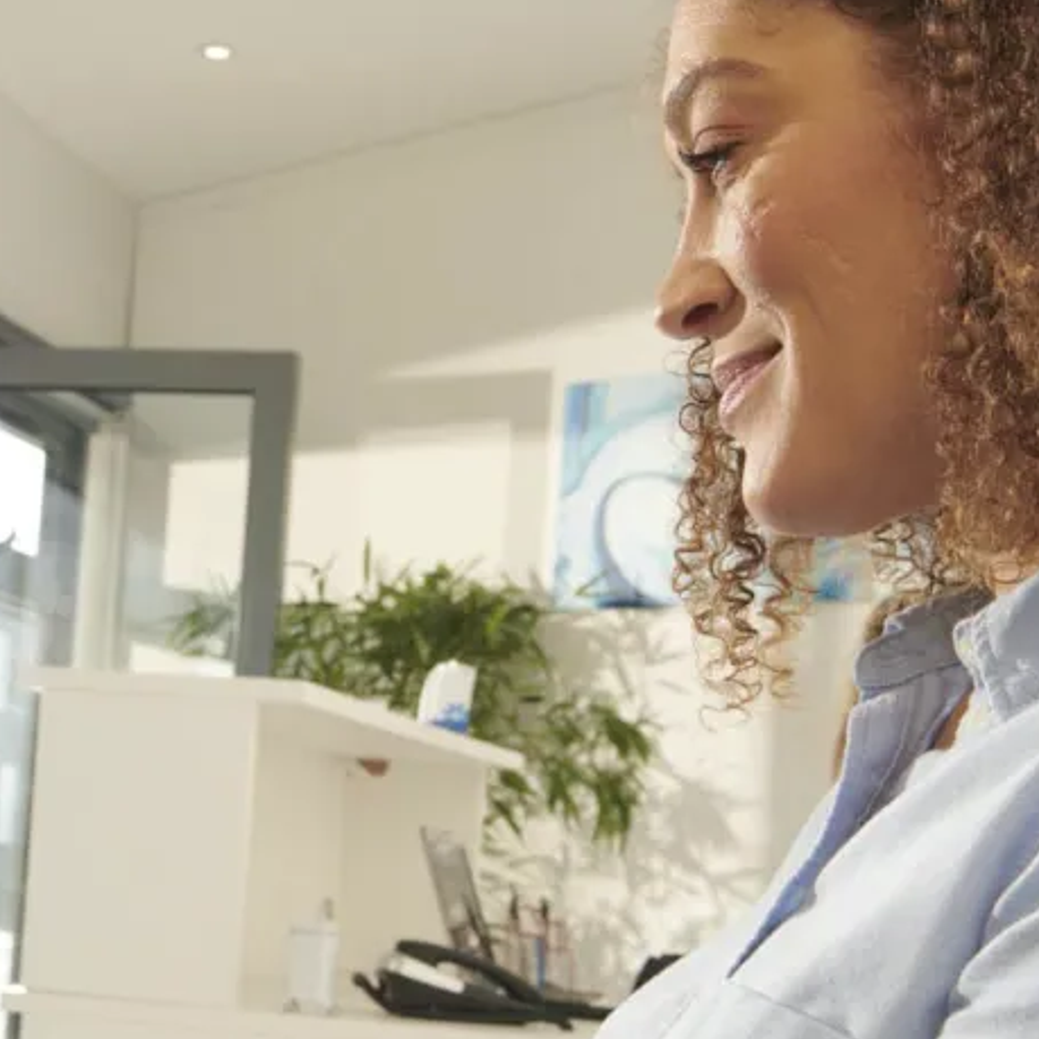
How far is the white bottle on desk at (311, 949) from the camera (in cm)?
241.0
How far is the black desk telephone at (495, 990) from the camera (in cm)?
243.2
